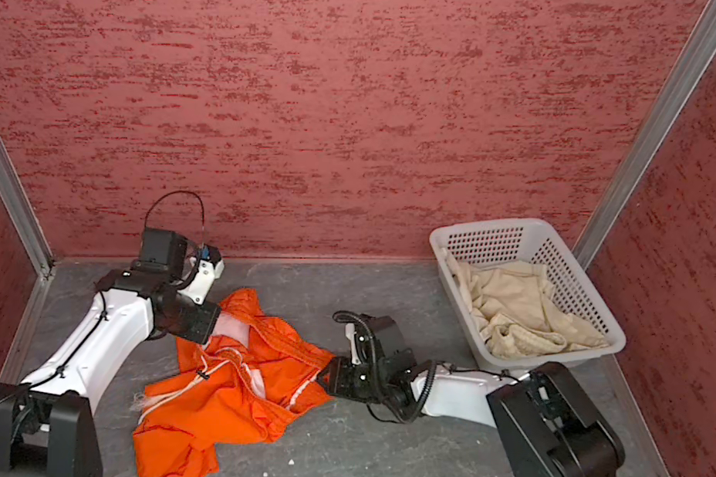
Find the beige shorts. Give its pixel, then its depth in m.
(511, 306), 1.109 m
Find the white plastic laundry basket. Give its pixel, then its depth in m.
(521, 299), 1.112 m
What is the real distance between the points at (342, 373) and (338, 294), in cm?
31.2
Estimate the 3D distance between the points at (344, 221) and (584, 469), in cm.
75.1
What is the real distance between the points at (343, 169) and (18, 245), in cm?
69.8
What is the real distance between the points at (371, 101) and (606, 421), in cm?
65.3
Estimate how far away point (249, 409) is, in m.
0.971
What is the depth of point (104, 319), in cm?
60.7
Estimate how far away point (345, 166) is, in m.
1.073
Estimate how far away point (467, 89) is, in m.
0.956
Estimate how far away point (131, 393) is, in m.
1.030
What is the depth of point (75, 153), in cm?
106.2
